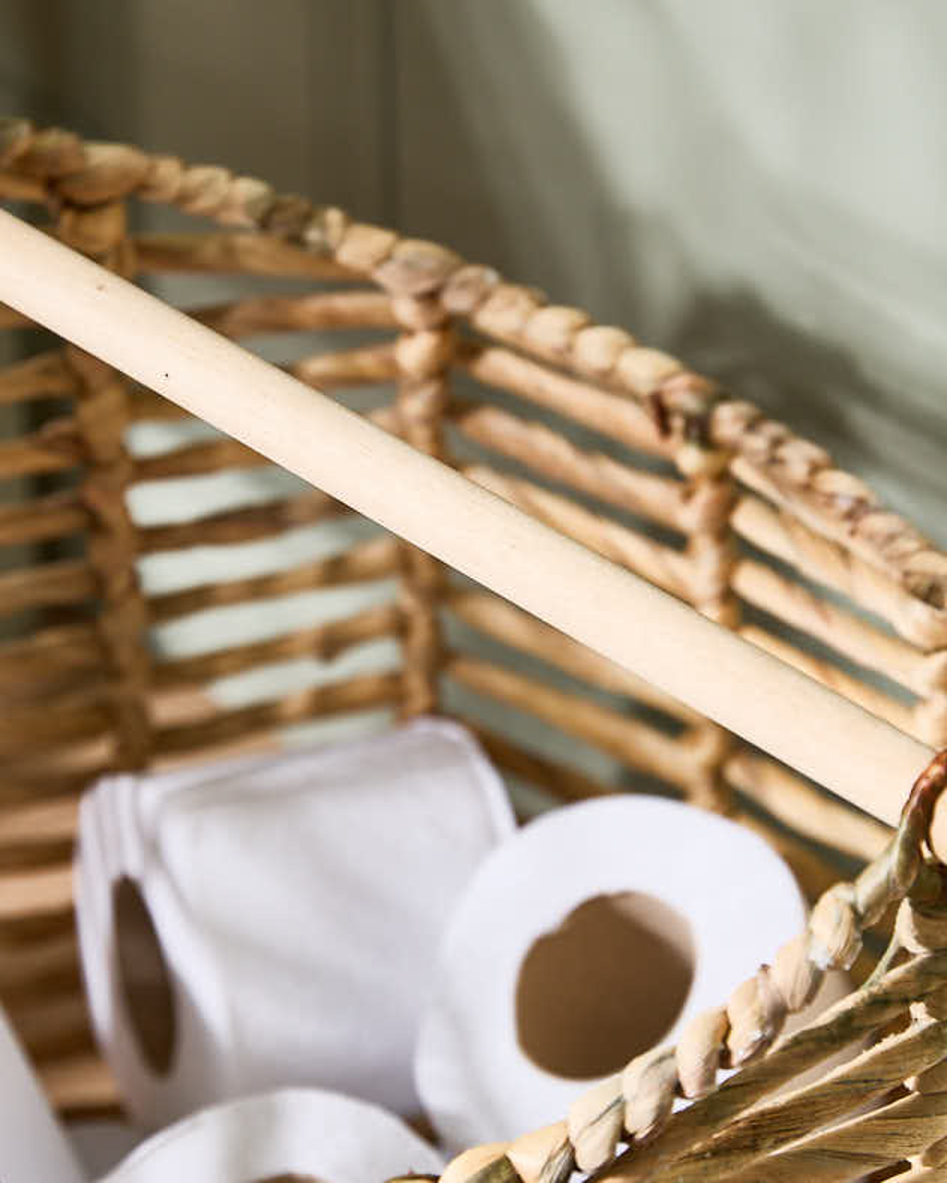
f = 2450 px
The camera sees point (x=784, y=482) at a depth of 54cm.
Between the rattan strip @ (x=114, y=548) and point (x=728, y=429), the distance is 18cm.
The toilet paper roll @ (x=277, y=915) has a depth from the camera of 61cm.
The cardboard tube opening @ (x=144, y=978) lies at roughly 65cm from the camera.
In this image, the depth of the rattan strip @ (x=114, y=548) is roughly 64cm.
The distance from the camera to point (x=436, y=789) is 64cm.
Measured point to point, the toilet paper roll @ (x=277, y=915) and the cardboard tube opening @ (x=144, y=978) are 6cm apart.
